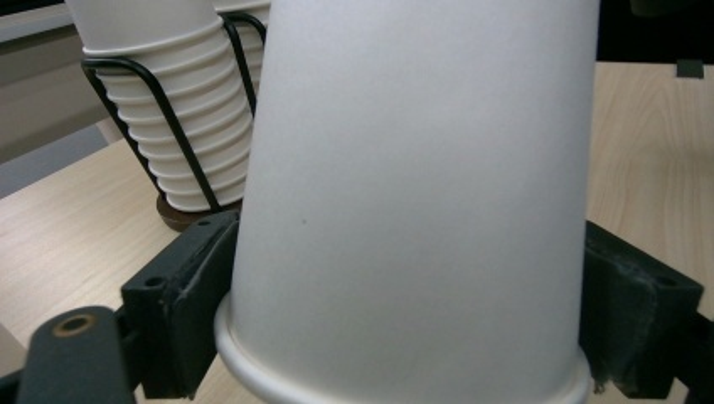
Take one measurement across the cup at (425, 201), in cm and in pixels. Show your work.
True size ≈ 6.3 cm
Opposite edges: (244, 197), (584, 205)
Apparent size = √((584 - 244)² + (205 - 197)²) = 340 px
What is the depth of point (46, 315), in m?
0.236
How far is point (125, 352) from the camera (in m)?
0.062
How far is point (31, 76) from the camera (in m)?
1.203
